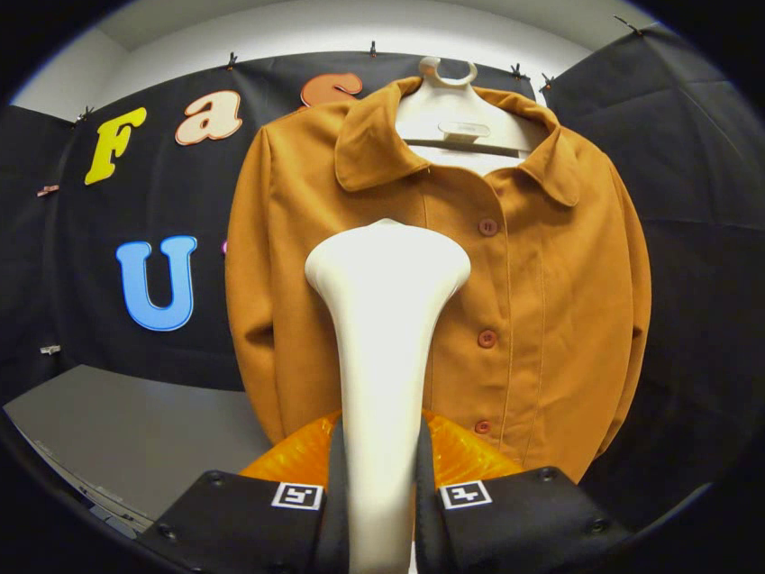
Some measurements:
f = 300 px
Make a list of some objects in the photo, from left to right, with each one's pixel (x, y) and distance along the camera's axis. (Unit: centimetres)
- blue letter U: [132, 257], 67.3 cm
- white clothes hanger: [448, 114], 23.2 cm
- brown button-up jacket: [539, 354], 22.3 cm

